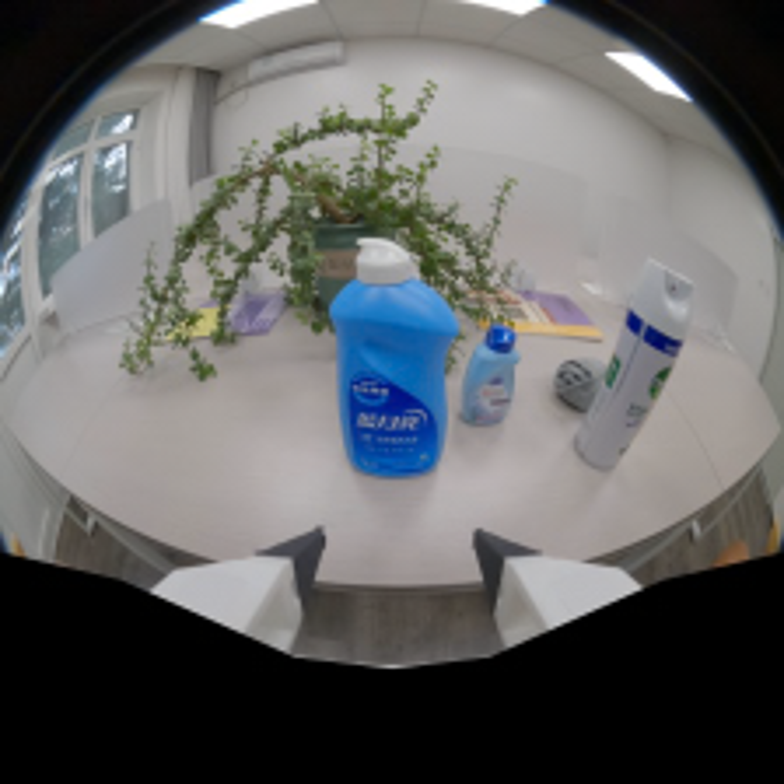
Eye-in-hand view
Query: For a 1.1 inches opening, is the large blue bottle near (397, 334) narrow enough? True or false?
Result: False.
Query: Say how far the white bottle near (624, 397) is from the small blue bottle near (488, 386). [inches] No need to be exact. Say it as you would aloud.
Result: Five inches.
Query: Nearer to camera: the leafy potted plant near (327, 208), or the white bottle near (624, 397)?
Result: The white bottle.
